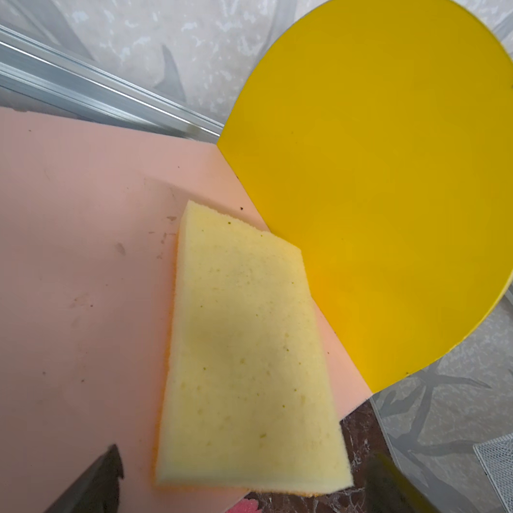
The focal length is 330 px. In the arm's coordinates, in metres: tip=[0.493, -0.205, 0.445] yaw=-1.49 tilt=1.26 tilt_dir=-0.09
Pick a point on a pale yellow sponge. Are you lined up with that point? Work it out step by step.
Pale yellow sponge: at (248, 421)
Spot straight below the gripper: (223, 483)
Error right in the image ≈ 0.009 m
Error up in the image ≈ 0.018 m
Image right, in the arm's axes = (cos(yaw), sin(yaw)) = (cos(-1.49), sin(-1.49)) = (0.081, -0.997)
Image up, in the arm's axes = (-sin(yaw), cos(yaw)) = (0.997, 0.081)
Move = error right × image right + error up × image up = 0.009 × (0.081, -0.997) + 0.018 × (0.997, 0.081) = (0.019, -0.008) m
Goal = tip + move = (0.493, -0.205) + (0.019, -0.008) = (0.512, -0.213) m
Length of the move = √(0.019² + (-0.008)²) = 0.021 m
Lined up (within 0.02 m)? 0.021 ≥ 0.02, so no
